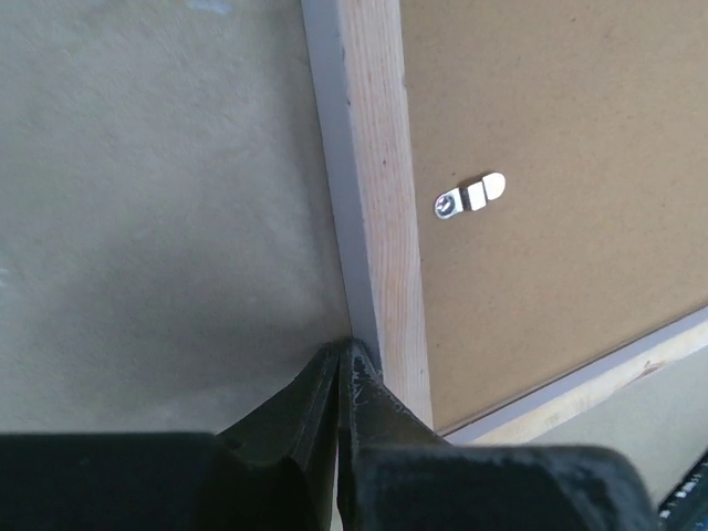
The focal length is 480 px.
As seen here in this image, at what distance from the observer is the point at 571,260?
7.14 inches

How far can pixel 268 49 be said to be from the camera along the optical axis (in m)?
0.11

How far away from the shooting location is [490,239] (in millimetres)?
161

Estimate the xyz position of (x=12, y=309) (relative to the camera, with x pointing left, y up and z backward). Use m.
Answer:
(0.078, -0.010, -0.110)

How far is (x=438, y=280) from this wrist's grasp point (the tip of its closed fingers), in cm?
4.0

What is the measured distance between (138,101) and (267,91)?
0.03 metres

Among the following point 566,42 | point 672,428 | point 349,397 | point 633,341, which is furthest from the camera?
point 672,428

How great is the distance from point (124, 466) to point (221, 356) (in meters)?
0.11

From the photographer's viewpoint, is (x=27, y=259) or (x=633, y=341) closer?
(x=27, y=259)

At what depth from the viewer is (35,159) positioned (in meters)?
0.10

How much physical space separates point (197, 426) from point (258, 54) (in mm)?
104

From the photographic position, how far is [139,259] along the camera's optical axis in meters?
0.12

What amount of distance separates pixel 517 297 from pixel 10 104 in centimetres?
15.9

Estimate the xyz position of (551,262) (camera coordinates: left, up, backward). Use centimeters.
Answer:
(-7.5, 0.1, -17.7)

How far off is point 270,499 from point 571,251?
16.4 cm

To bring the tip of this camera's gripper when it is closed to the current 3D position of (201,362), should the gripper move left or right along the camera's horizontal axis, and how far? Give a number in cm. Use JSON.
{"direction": "left", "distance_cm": 3.9}

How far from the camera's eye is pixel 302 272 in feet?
0.45

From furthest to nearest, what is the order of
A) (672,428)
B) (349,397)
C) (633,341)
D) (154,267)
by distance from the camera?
(672,428), (633,341), (154,267), (349,397)

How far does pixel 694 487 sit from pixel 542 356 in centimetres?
22.5

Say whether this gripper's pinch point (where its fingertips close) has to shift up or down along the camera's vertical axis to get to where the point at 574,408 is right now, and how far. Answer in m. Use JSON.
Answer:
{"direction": "down", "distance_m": 0.037}

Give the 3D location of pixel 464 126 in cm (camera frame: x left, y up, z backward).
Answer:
(-3.3, 4.1, -14.1)

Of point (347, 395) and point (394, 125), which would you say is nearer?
point (347, 395)

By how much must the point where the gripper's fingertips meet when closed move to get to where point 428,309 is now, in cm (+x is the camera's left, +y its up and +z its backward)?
(-2.9, 1.2, -1.2)

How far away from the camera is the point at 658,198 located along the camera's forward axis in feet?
0.62

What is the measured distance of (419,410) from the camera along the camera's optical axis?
158mm

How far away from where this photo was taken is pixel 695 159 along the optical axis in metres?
0.19
